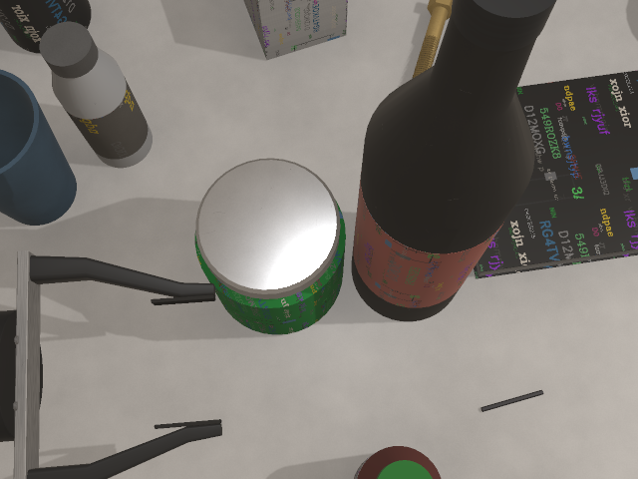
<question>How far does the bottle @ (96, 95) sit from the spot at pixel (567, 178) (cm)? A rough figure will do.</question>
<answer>32</answer>
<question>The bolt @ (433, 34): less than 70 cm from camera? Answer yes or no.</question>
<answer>yes</answer>
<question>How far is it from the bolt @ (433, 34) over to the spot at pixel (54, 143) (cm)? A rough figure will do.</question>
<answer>28</answer>
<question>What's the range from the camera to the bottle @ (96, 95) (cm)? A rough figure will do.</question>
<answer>44</answer>
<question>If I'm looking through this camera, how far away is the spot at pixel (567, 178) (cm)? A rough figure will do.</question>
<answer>50</answer>
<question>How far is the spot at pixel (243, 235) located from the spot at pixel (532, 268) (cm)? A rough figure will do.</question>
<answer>21</answer>
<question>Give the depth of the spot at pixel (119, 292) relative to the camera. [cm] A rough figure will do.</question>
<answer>49</answer>
